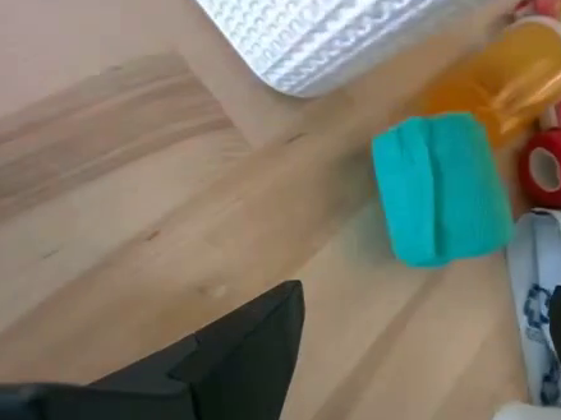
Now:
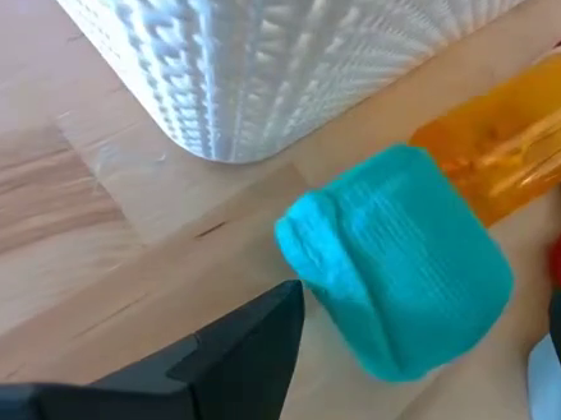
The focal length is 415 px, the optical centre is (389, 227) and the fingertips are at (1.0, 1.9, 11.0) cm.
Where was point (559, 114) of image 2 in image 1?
[533, 71]
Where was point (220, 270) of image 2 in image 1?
[304, 168]
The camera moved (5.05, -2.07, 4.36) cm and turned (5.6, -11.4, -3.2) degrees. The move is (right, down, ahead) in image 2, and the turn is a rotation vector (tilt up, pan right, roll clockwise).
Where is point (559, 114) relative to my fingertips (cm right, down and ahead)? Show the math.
Same point in image 1: (533, 71)
Lens distortion: small
Without the rotation = (533, 71) rotated by (-5.6, 11.4, 3.2) degrees = (635, 114)
Disparity in x = 635 - 559 = 76 px
Pixels from centre = 635 - 389 = 246 px
Depth = (focal length * move right - pixels from centre * move ahead) / disparity = (415 * 5.05 - 246 * 4.36) / 76 = (2095.75 - 1072.56) / 76 = 1023.19 / 76 = 13.5 cm
Right of the camera = (x - centre x) * depth / focal length = (559 - 389) * 13.5 / 415 = 5.5 cm
Down from the camera = (y - centre y) * depth / focal length = (114 - 227) * 13.5 / 415 = -3.7 cm
From the fingertips = (right, down, depth) - fingertips = (5.5, -3.7, 13.5) - (1.0, 1.9, 11.0) = (4.5, -5.6, 2.5) cm
Would the fingertips close on that exact spot? no
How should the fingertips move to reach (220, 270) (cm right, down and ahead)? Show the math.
Same point in image 1: (304, 168)
Lens distortion: small
Without the rotation = (304, 168) rotated by (-5.6, 11.4, 3.2) degrees = (390, 208)
Disparity in x = 390 - 220 = 170 px
Pixels from centre = 390 - 389 = 1 px
Depth = (focal length * move right - pixels from centre * move ahead) / disparity = (415 * 5.05 - 1 * 4.36) / 170 = (2095.75 - 4.36) / 170 = 2091.39 / 170 = 12.3 cm
Right of the camera = (x - centre x) * depth / focal length = (220 - 389) * 12.3 / 415 = -5.0 cm
Down from the camera = (y - centre y) * depth / focal length = (270 - 227) * 12.3 / 415 = 1.3 cm
From the fingertips = (right, down, depth) - fingertips = (-5.0, 1.3, 12.3) - (1.0, 1.9, 11.0) = (-6.0, -0.6, 1.3) cm
Would the fingertips close on that exact spot? no
